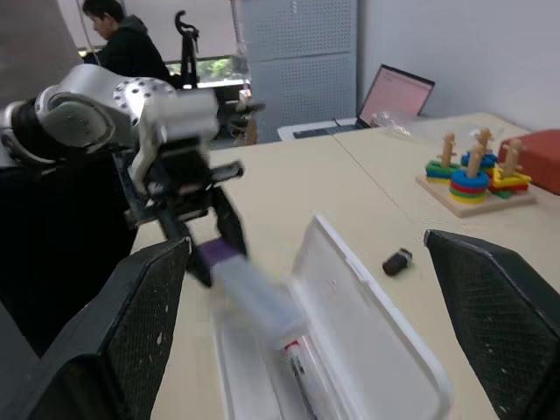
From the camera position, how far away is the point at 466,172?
54.1 centimetres

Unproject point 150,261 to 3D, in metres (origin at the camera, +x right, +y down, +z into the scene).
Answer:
(-0.028, 0.011, 0.076)

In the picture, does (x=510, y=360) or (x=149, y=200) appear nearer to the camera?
(x=510, y=360)

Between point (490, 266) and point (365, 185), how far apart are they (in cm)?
56.6

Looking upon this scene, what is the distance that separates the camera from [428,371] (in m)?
0.192

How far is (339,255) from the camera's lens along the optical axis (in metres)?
0.290

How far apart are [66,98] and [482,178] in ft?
1.812

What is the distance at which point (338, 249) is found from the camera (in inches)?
11.47

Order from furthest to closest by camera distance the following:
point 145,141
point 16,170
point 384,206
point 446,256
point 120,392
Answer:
point 384,206
point 16,170
point 145,141
point 446,256
point 120,392

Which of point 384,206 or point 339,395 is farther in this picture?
point 384,206

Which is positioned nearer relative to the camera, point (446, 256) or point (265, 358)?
point (446, 256)

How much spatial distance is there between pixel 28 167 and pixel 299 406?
341 mm

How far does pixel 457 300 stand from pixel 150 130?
0.689 ft

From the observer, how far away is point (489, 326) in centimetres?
7.2

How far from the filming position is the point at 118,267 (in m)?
0.075

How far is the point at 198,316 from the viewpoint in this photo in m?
0.370

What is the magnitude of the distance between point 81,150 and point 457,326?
1.151 ft

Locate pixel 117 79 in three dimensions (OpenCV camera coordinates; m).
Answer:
(-0.151, -0.126, 0.324)

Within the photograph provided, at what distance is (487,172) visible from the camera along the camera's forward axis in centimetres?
55.8

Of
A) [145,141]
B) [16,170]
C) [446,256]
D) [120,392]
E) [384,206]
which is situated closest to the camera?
[120,392]

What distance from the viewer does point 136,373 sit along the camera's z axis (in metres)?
0.065

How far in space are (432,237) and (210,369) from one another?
0.276 metres

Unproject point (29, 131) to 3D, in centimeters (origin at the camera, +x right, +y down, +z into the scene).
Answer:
(-22.7, -7.4, 31.2)
